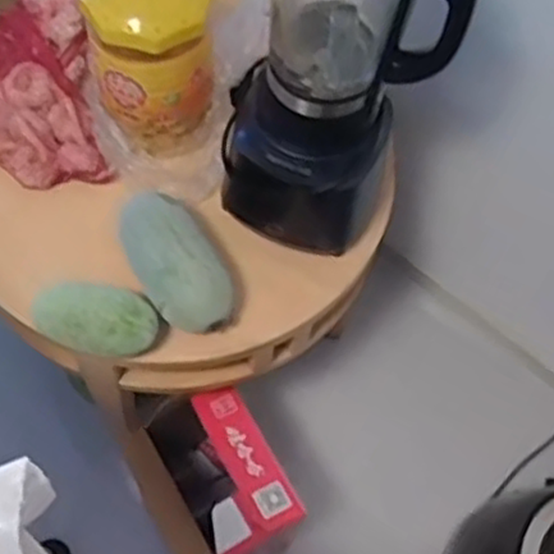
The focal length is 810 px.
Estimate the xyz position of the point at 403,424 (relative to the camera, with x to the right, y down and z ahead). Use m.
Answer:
(0.222, 0.259, 1.462)

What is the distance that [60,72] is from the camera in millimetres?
1027

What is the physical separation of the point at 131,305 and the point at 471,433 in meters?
0.808

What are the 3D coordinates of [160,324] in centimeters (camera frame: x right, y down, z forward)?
(-13.3, 5.4, 92.6)

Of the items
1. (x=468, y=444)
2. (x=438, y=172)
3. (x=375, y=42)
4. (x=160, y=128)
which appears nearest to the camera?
(x=375, y=42)

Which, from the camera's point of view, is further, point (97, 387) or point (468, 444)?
point (468, 444)

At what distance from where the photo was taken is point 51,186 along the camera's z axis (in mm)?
1006

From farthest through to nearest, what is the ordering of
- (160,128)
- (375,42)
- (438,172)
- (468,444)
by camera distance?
(468,444) → (438,172) → (160,128) → (375,42)

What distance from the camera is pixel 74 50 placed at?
105.0 cm

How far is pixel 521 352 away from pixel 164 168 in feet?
2.504

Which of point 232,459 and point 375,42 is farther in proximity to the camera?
point 232,459

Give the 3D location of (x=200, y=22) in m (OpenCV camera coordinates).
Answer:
(-0.080, -0.266, 0.837)

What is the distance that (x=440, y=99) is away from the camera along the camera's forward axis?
3.868 ft

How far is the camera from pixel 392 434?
57.41 inches

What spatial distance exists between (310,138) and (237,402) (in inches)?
16.36

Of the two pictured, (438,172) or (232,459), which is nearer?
(232,459)

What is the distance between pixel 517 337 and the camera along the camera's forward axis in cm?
146.9

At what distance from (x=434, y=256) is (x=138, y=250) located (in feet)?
2.299

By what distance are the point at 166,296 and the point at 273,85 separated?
261 millimetres

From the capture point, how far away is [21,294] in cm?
99.3

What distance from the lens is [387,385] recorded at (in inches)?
57.91

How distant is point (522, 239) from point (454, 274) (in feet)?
0.513

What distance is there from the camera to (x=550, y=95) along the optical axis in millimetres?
1091
